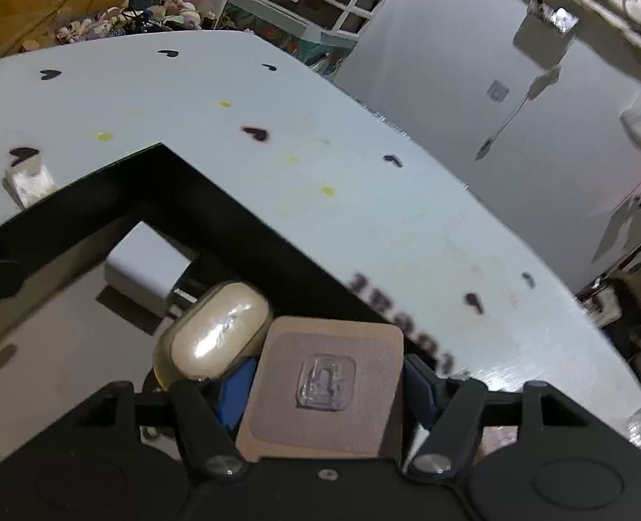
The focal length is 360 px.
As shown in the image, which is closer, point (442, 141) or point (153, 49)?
point (153, 49)

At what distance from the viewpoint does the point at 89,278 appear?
6.96 inches

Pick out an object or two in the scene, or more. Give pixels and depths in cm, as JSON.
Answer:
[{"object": "white charger block", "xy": [147, 272], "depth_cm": 17.0}, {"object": "pearly cream earbud case", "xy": [216, 330], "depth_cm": 15.7}, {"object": "pinkish-brown square case", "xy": [324, 392], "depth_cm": 11.7}]

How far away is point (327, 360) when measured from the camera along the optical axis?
127mm

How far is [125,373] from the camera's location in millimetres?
157

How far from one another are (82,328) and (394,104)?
1.105 m

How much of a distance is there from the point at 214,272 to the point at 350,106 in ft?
1.354

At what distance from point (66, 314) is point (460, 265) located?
0.361 metres

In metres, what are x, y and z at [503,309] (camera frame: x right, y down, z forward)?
(0.203, 0.054, 0.357)

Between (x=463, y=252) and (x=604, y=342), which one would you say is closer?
(x=463, y=252)

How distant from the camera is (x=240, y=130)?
0.344 m

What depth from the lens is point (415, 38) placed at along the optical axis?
0.919 meters

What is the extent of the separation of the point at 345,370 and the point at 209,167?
228 millimetres

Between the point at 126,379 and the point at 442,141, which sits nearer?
the point at 126,379

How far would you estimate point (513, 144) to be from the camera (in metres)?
0.912

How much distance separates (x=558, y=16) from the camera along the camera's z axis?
0.629 metres

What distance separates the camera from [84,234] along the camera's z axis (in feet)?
0.536

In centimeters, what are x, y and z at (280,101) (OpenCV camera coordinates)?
(-5.2, -20.5, 42.6)
